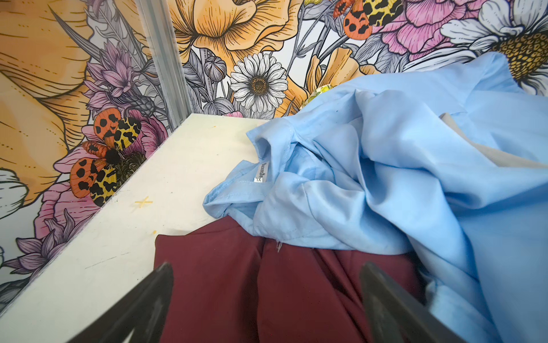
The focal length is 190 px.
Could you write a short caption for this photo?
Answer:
Crumpled cloths lie on a white table in front of a bold floral backdrop.
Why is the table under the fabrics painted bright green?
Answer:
The table isn't green; its surface is white or cream.
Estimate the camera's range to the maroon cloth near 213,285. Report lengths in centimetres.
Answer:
Around 17.0 cm.
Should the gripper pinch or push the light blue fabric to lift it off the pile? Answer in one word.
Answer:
Pinch
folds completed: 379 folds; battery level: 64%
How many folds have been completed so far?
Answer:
379 folds
